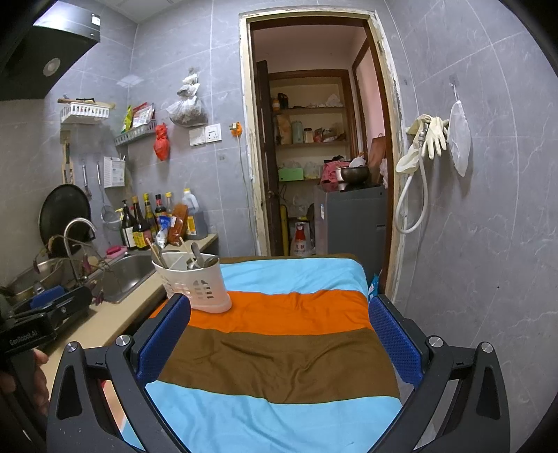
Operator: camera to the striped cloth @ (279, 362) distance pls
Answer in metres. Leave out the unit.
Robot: 0.307
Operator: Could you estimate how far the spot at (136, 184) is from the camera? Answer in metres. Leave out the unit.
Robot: 1.035
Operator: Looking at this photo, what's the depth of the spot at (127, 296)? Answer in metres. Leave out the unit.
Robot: 0.518
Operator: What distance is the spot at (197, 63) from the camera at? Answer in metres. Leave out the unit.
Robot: 0.798
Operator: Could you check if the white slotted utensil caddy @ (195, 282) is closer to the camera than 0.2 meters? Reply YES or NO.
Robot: NO
